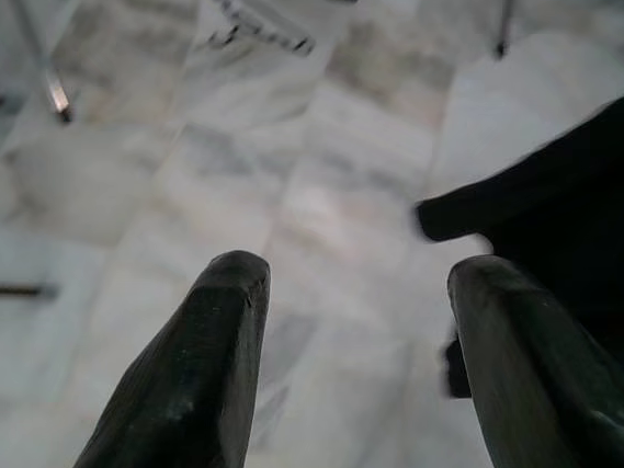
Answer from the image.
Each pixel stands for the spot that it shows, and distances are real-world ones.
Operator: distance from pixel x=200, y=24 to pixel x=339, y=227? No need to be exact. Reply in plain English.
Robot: That's roughly 62 cm.
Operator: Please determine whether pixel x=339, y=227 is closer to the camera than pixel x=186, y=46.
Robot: Yes.
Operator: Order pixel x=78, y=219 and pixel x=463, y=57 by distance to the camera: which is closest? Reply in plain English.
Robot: Pixel x=78, y=219 is nearer.
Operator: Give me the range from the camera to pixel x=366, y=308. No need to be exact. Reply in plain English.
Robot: Maybe 82 cm.
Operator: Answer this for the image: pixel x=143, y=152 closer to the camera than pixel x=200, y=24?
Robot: Yes.
